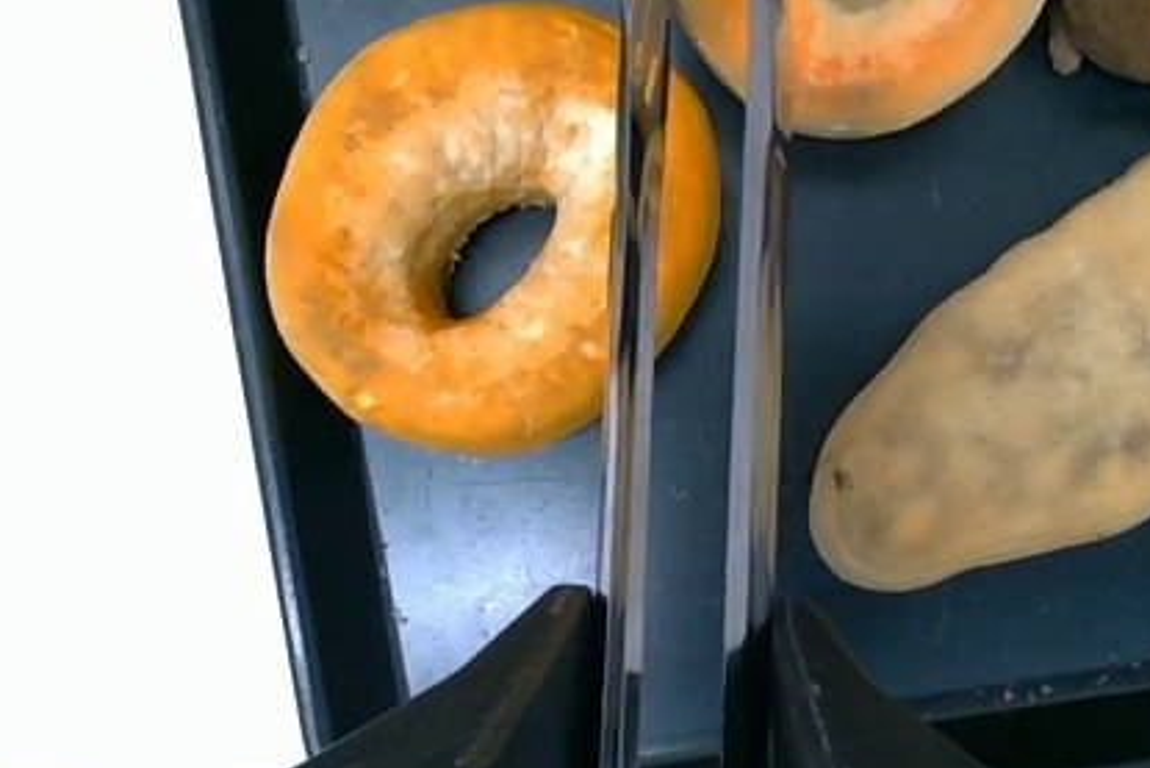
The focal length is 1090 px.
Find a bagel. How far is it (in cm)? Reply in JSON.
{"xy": [478, 112], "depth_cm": 20.7}
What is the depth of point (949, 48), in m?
0.212
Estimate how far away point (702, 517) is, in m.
0.252
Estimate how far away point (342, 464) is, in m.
0.245
